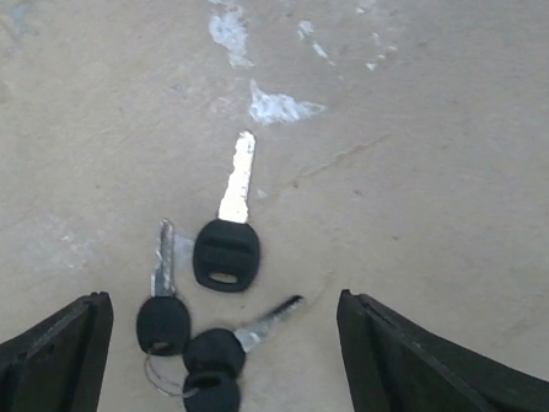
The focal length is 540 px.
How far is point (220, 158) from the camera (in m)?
0.215
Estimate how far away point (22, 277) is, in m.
0.230
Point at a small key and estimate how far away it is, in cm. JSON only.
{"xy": [162, 320], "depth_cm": 21.3}
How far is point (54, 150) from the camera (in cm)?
22.8
